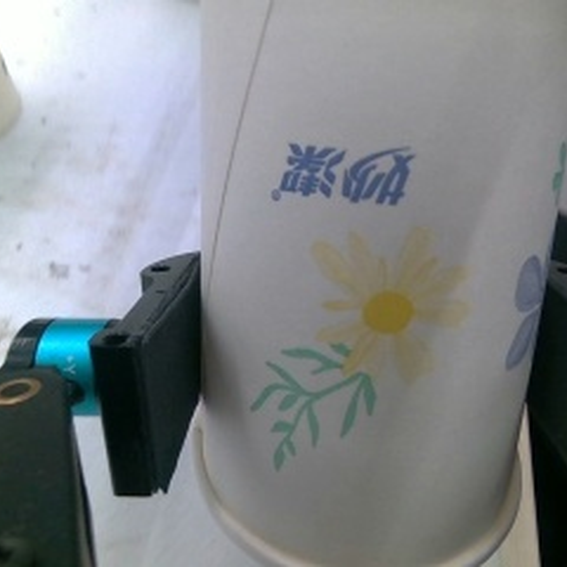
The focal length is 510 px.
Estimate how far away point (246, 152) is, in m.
0.06
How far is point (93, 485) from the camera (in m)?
0.16
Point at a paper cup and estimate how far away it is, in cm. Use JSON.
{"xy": [390, 102], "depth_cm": 5.6}
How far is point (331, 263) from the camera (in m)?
0.06
